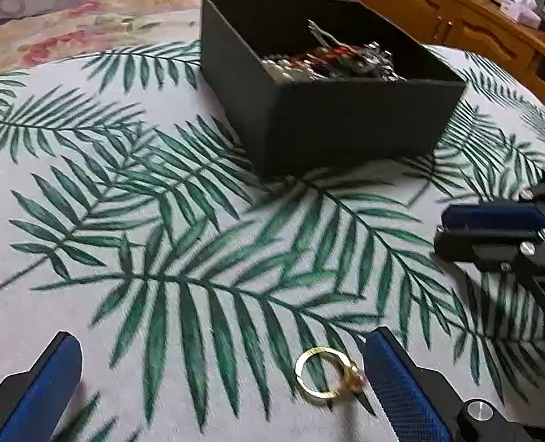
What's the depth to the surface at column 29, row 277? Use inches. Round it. 5 in
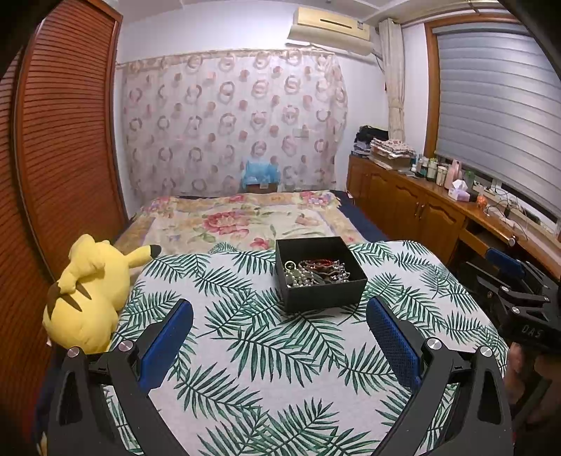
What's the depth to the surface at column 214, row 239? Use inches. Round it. 41 in
